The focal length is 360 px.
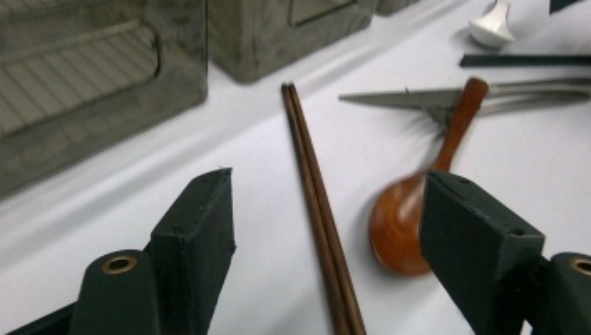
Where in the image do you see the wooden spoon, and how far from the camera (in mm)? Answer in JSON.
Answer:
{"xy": [409, 215], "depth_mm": 168}

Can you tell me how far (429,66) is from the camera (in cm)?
29.0

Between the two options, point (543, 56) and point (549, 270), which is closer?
point (549, 270)

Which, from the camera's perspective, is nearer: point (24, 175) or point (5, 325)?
point (5, 325)

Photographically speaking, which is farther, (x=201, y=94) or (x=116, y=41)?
(x=116, y=41)

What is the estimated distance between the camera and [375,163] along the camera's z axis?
0.214 m

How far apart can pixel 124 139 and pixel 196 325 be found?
5.82 inches

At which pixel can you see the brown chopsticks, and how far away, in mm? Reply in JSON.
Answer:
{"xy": [323, 223], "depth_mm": 179}

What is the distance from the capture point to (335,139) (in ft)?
0.725

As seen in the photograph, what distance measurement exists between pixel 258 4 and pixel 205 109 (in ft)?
0.223

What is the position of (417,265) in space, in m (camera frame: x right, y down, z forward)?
(0.053, 0.042, 0.156)

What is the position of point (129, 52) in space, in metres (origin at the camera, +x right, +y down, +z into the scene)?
(-0.110, -0.076, 0.243)

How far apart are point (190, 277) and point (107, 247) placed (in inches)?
4.27

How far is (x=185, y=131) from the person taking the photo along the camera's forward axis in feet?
0.680

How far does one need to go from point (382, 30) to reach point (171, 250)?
298 millimetres

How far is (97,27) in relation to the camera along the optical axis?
145mm

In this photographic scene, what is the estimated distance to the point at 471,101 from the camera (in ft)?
0.810

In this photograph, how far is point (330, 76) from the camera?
26.1 cm

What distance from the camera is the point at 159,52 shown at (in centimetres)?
17.6
